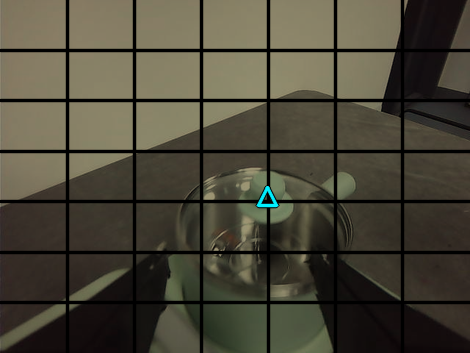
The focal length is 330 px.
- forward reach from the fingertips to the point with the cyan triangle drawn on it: 15.2 cm
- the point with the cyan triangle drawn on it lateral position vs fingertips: right 2.2 cm
